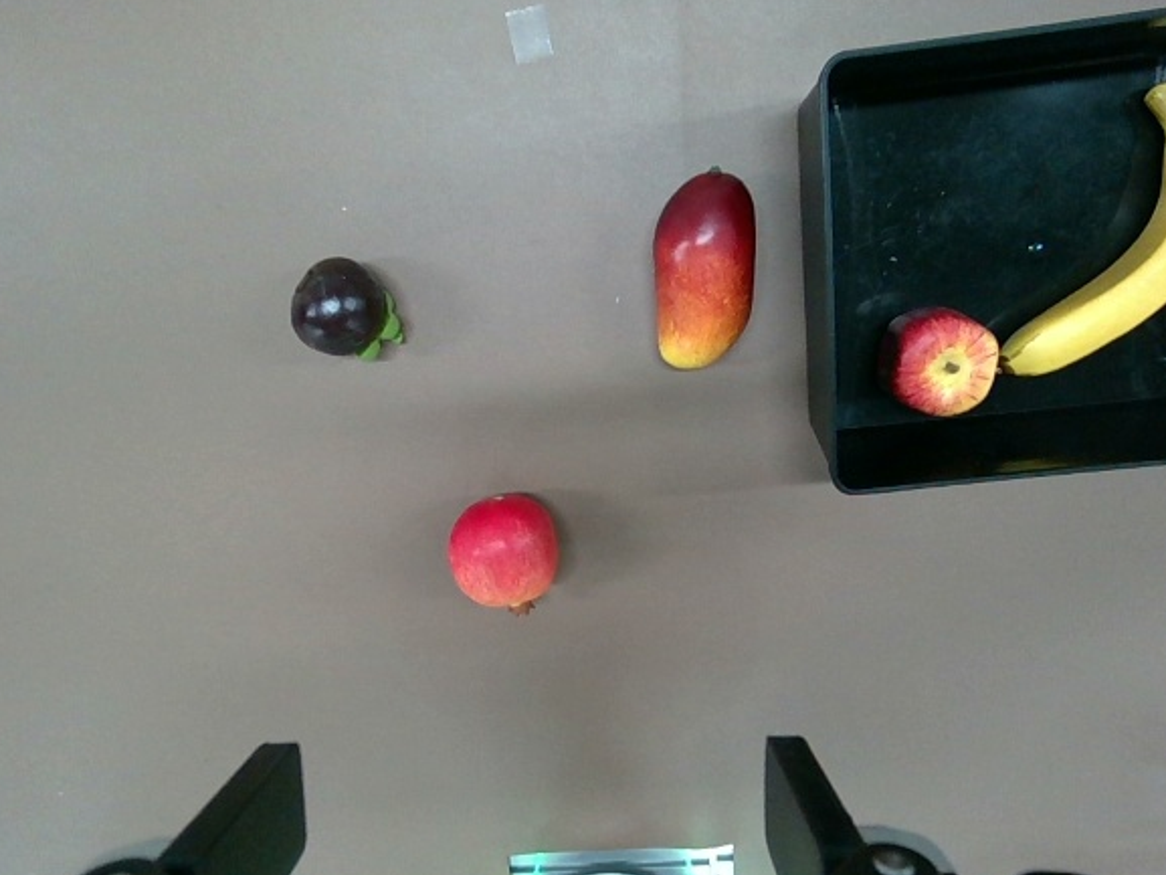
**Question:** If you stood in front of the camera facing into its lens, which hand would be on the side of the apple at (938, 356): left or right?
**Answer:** Left.

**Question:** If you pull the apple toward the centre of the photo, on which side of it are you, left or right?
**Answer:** Left.

